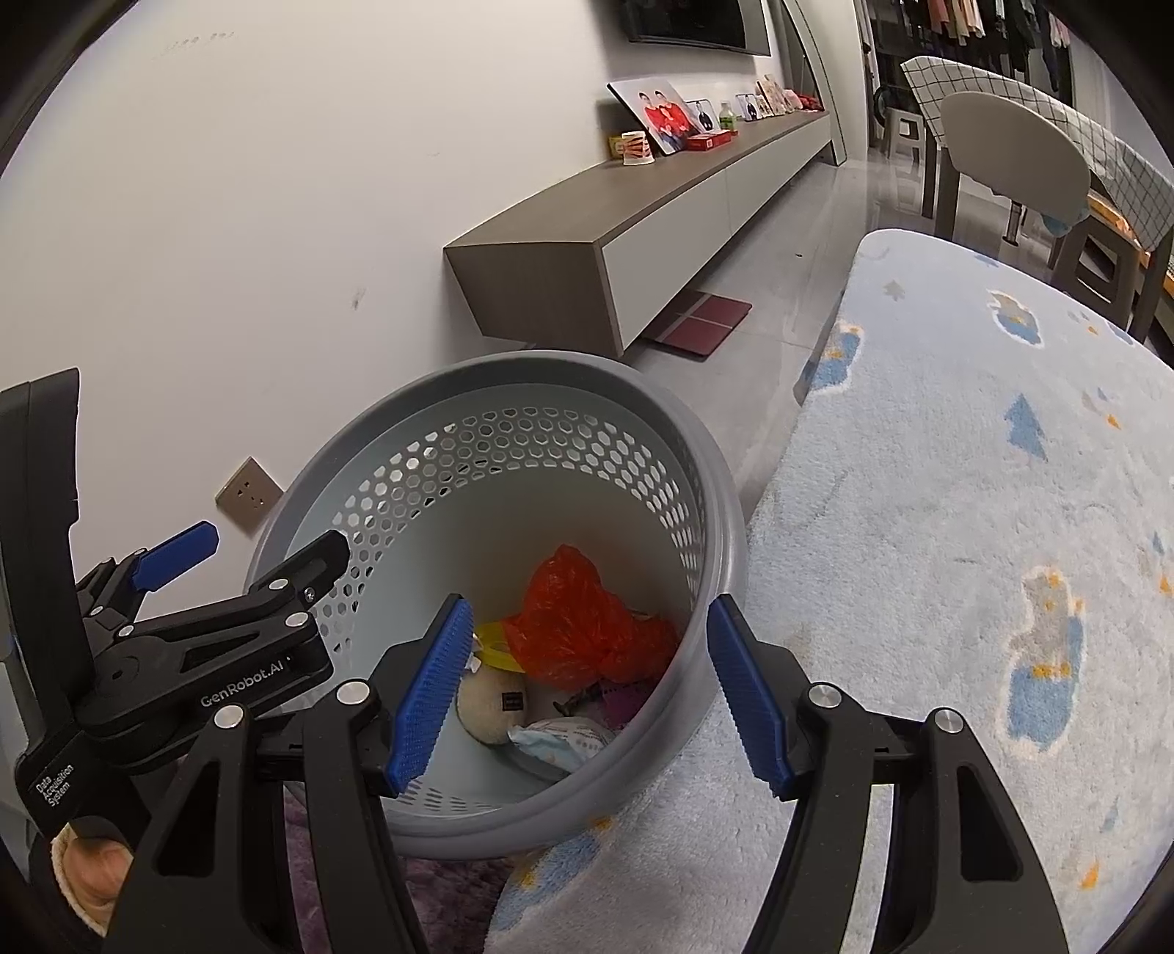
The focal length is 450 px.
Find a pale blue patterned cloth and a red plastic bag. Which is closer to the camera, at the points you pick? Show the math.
Pale blue patterned cloth: at (963, 521), depth ≈ 15.4 cm
Red plastic bag: at (572, 634), depth ≈ 33.4 cm
Depths: 15.4 < 33.4
Closer: pale blue patterned cloth
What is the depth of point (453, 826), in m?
0.113
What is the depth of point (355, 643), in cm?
26.8
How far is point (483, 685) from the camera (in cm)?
35.1
